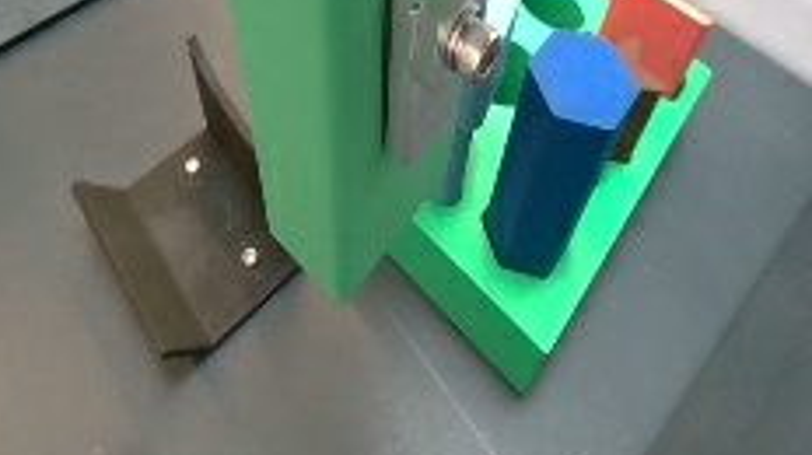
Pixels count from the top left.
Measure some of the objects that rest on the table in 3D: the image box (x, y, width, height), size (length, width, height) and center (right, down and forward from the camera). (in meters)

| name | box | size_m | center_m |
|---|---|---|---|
| black metal bracket | [74, 38, 224, 319] | [0.117, 0.104, 0.050] | [-0.142, -0.008, 0.351] |

